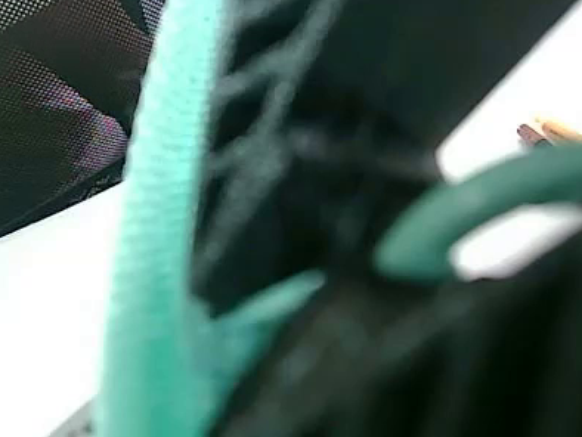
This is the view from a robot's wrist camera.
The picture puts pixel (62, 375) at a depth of 321 mm.
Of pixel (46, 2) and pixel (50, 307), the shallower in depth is pixel (50, 307).
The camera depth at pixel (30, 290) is 383 mm.
